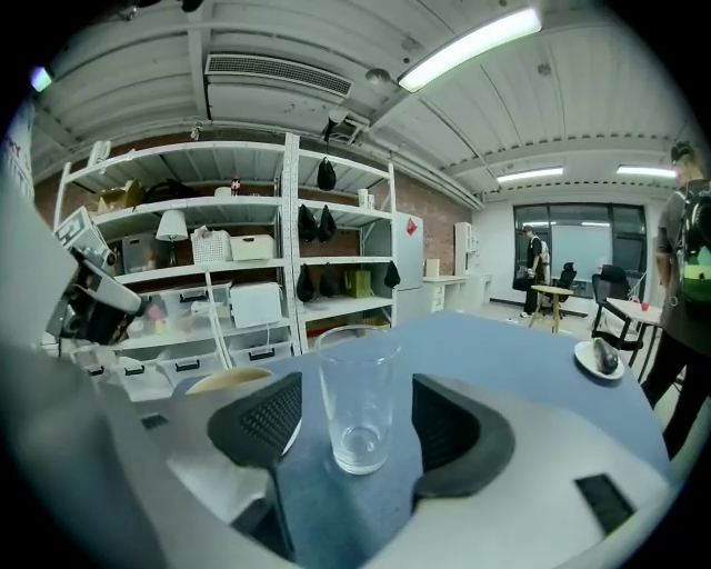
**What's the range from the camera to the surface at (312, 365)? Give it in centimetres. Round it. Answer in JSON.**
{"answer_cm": 31}

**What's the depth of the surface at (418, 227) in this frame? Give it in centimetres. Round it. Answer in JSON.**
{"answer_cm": 176}

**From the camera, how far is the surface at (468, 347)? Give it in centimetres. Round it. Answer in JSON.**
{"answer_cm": 34}

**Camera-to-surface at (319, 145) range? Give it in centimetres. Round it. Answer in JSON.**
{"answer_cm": 161}

